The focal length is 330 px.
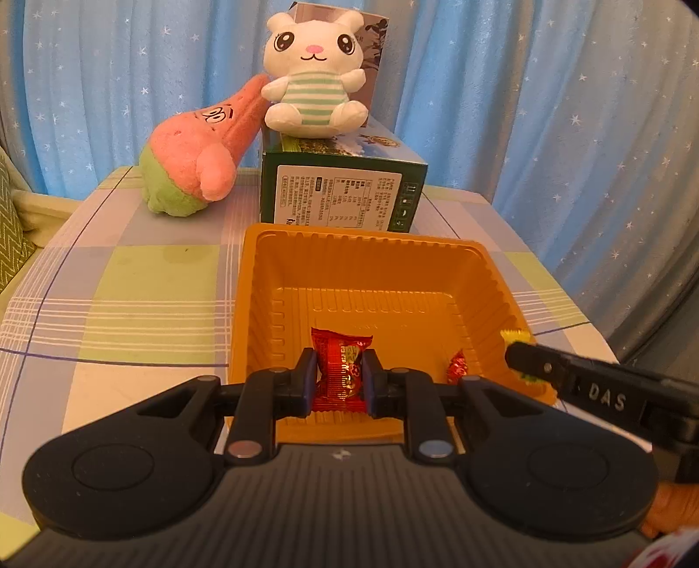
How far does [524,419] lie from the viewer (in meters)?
0.064

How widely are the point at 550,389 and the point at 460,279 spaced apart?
0.576 feet

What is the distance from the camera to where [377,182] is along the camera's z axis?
0.384m

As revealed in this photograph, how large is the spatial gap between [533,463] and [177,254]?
0.404m

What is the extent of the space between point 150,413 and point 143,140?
0.862 m

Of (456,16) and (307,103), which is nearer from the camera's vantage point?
(307,103)

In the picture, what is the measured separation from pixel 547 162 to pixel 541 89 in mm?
193

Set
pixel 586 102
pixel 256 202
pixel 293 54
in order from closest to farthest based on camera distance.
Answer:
pixel 293 54 → pixel 256 202 → pixel 586 102

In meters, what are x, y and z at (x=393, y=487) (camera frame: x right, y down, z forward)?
(0.009, 0.038, 0.049)

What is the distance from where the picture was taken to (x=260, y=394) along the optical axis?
8.3 cm

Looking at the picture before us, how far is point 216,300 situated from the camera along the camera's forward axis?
327mm

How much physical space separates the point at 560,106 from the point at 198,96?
851mm

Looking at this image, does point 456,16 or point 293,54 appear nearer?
point 293,54

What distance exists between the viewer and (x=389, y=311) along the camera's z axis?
354 mm

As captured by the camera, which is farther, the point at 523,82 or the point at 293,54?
the point at 523,82

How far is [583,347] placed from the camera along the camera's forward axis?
0.365 metres

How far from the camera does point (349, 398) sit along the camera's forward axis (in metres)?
0.131

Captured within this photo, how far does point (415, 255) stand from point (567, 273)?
855 millimetres

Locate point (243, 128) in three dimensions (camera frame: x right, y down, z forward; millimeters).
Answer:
(-140, -212, 420)

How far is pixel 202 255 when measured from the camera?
14.73 inches

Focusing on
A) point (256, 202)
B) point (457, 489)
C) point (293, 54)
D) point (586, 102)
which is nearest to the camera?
point (457, 489)

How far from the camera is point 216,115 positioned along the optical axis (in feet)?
1.348

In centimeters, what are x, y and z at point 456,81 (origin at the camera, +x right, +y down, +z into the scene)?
(25.7, -43.4, 60.2)
